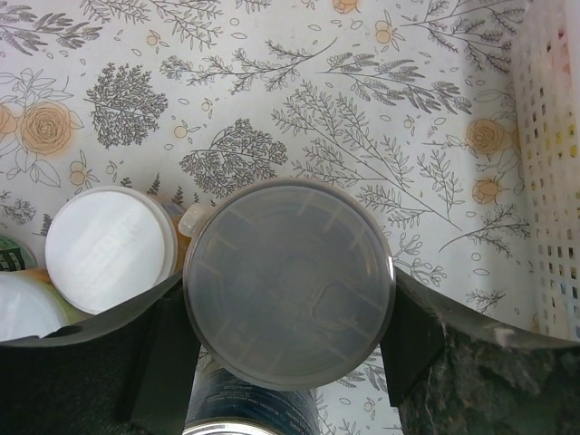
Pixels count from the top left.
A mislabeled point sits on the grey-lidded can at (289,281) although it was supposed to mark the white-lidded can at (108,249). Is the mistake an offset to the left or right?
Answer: Right.
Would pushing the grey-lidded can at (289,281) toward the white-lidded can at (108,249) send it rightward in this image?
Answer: No.
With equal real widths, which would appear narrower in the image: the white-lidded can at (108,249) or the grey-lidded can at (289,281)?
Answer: The white-lidded can.
